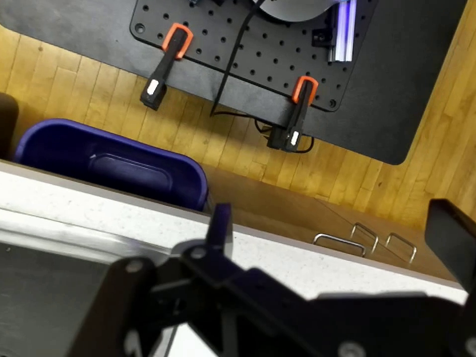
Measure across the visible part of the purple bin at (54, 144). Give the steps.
Physical span ≈ 37.0 cm
Edge pixels: (22, 136), (207, 185)
Span in pixels = sqrt((207 - 22)^2 + (185 - 136)^2) = 191 px
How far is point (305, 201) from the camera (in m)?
1.22
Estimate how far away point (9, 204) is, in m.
0.42
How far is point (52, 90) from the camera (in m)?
1.10
